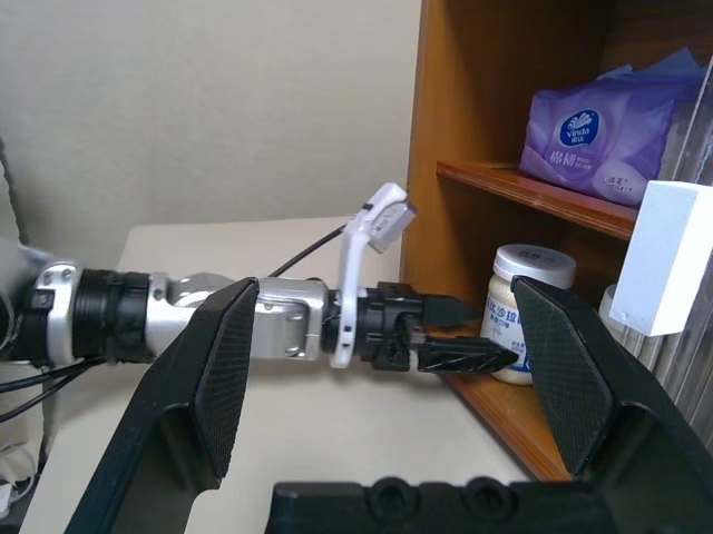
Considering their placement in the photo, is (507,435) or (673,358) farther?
(507,435)

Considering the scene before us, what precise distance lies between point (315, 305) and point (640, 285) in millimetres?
183

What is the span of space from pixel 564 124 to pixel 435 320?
0.486 feet

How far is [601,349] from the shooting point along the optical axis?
7.6 cm

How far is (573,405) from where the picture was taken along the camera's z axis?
0.079 m

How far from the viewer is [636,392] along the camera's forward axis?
6.8 centimetres

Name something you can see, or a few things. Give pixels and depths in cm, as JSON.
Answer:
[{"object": "purple box", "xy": [616, 139], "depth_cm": 22.0}]

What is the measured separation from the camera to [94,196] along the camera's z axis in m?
0.796

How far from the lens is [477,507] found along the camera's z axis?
61 mm

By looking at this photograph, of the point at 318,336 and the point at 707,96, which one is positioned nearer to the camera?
the point at 707,96

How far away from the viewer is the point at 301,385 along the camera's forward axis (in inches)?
13.11

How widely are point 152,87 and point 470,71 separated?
633mm

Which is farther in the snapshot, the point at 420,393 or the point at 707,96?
the point at 420,393

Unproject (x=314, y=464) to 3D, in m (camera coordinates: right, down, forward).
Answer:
(-0.022, 0.122, 0.269)

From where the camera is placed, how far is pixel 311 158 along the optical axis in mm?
846

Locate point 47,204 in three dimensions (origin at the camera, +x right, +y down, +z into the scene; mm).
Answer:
(-549, -113, 789)

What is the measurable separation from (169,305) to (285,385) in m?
0.110

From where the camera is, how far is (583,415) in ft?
0.246
